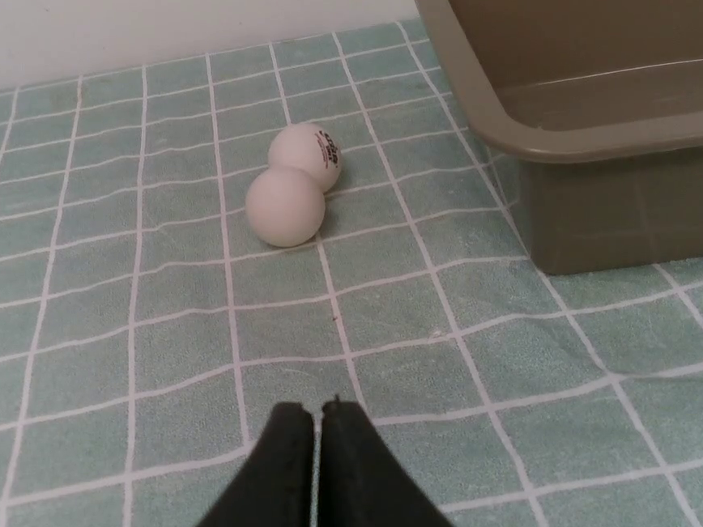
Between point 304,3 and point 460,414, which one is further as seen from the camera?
point 304,3

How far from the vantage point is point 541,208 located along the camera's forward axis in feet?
0.982

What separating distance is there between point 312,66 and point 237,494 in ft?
1.523

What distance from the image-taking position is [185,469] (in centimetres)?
27.5

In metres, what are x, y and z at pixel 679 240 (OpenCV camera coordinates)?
(0.137, -0.009, 0.319)

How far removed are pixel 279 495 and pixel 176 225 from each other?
0.325 m

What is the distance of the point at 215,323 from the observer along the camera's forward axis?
333 mm

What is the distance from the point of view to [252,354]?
316mm

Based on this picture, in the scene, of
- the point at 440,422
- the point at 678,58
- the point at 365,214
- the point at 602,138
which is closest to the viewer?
the point at 602,138

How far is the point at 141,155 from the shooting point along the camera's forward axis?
45.2 cm

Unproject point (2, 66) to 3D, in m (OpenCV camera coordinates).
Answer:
(-0.262, -0.148, 0.536)

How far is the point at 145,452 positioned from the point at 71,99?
1.080 ft

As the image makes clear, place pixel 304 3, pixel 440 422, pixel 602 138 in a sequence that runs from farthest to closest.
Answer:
1. pixel 304 3
2. pixel 440 422
3. pixel 602 138

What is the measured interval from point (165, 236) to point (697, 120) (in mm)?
253

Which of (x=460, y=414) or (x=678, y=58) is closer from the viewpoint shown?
(x=460, y=414)

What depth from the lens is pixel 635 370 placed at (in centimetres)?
29.3

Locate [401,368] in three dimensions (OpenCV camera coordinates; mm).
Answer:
(20, 43, 303)

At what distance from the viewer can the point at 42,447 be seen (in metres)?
0.288

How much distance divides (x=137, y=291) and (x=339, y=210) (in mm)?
113

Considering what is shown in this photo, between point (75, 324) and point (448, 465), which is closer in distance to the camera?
point (448, 465)

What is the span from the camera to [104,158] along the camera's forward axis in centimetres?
45.5

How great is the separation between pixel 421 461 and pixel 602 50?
0.299 m

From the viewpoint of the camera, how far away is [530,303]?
0.325m
